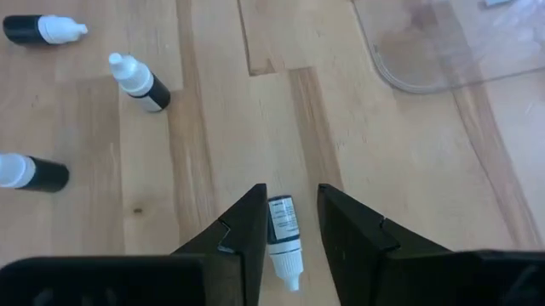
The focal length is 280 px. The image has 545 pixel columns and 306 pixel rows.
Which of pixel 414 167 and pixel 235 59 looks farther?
pixel 235 59

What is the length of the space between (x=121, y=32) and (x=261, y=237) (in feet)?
0.610

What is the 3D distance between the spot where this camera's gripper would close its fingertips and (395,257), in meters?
0.056

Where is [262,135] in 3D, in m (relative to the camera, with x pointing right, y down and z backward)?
(-0.005, -0.010, -0.173)

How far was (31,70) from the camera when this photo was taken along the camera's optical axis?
7.48 inches

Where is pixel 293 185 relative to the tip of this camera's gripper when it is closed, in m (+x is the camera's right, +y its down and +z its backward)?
(0.003, 0.002, -0.056)

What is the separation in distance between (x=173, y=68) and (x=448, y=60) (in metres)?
0.182

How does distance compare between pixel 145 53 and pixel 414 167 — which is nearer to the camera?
pixel 414 167

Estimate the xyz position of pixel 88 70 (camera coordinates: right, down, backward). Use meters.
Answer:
(-0.125, -0.056, -0.188)

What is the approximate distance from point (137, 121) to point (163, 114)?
0.017 metres

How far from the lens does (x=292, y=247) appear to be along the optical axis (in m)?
0.141

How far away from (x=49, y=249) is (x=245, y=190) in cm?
12.1

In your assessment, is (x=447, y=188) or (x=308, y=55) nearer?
(x=447, y=188)

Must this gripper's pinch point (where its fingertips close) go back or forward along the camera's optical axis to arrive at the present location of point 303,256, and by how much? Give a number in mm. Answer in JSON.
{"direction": "forward", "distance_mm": 46}

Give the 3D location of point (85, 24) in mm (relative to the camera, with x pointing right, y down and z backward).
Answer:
(-133, -92, -197)

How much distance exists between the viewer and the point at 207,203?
6.48 inches

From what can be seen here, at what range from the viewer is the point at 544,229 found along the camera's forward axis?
153 millimetres

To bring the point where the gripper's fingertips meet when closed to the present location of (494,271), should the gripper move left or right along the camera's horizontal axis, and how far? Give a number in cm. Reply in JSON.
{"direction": "right", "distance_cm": 1.9}

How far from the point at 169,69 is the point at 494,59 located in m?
0.213

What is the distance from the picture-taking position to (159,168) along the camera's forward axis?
0.171m

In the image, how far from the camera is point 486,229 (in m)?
0.155

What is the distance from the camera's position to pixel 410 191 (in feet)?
0.529

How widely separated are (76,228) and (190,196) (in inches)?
2.79

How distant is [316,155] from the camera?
16.9 centimetres

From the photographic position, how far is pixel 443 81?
0.176 m
